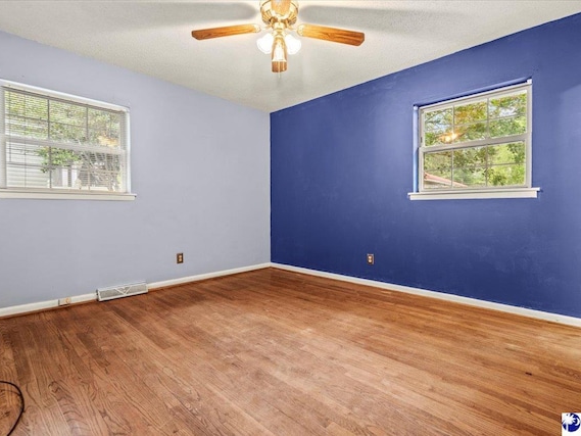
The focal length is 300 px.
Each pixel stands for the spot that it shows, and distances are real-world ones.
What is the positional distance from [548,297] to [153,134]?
428 centimetres

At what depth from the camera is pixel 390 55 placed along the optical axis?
2.96 meters

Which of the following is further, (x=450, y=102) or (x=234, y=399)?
(x=450, y=102)

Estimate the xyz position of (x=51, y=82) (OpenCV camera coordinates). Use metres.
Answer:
(-2.24, -1.28, 2.90)

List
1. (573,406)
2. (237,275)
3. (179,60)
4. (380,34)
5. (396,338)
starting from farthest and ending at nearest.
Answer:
1. (237,275)
2. (179,60)
3. (380,34)
4. (396,338)
5. (573,406)

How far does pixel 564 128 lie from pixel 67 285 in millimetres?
4656

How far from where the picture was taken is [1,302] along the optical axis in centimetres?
267

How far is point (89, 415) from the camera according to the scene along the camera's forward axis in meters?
1.39

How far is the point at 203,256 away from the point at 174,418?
2795mm

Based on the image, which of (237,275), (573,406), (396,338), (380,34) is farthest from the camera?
(237,275)

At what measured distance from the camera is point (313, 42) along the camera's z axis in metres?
2.73

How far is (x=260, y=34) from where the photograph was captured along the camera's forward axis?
8.72 feet

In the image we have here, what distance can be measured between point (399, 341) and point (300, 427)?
108 cm

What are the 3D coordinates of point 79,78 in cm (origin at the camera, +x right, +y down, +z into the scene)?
(-209, -139, 305)

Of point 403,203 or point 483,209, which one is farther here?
point 403,203

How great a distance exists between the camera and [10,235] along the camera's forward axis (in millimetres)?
2705

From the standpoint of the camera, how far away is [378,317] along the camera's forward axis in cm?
256

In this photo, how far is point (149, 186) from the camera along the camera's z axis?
140 inches

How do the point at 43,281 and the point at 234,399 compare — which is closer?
the point at 234,399

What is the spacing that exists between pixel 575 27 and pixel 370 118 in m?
1.87

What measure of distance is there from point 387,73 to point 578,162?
2.02 m

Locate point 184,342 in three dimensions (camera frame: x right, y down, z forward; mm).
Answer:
(-744, 878, 2131)

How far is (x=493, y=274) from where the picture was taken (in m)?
2.68
